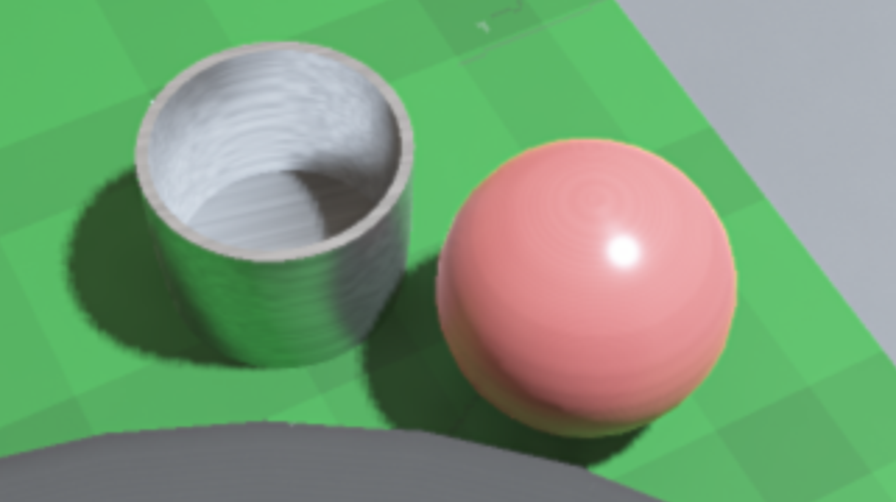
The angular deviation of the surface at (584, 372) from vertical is 24°.
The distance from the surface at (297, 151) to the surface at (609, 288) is 68 millimetres.
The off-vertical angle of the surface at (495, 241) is 49°.
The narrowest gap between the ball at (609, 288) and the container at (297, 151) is 6 millimetres.
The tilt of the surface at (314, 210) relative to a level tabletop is 0°.
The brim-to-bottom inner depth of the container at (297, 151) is 26 millimetres.
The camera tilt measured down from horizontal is 55°.
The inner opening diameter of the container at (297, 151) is 34 millimetres.
